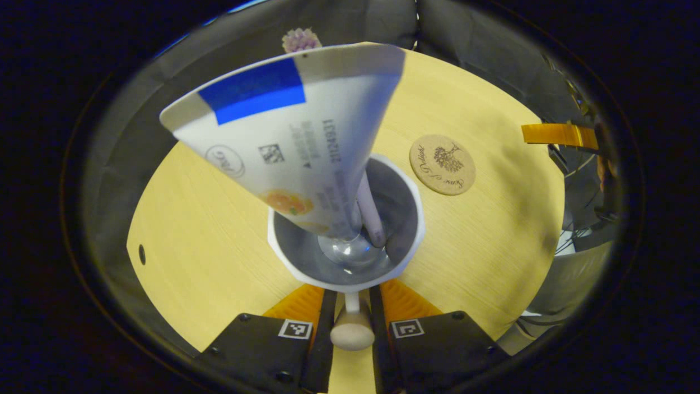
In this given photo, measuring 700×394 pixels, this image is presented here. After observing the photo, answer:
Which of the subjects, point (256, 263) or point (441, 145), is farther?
point (441, 145)

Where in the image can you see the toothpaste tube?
(290,135)

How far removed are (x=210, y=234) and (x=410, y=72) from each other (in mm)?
569

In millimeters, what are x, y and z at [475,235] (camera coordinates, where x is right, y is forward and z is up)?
(163, 187, -55)

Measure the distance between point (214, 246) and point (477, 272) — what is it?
14.57 inches

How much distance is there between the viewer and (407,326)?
0.06 metres

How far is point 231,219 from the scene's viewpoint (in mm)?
215

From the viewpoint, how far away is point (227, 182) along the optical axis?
237 millimetres

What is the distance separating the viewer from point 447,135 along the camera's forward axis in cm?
24.8

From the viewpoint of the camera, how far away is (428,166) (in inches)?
8.87

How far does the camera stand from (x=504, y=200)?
20.1 centimetres

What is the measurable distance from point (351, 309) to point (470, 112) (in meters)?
0.42

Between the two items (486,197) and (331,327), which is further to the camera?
(486,197)

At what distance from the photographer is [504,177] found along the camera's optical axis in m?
0.21

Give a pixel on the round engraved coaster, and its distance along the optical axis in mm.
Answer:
(442, 164), 227 mm

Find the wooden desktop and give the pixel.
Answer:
[206, 242]

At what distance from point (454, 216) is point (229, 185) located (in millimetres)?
327

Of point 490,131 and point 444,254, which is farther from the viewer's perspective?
point 490,131

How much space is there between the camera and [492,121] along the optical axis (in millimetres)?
265

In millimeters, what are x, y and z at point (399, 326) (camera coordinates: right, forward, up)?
(25, 65, -73)

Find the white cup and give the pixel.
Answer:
(347, 231)
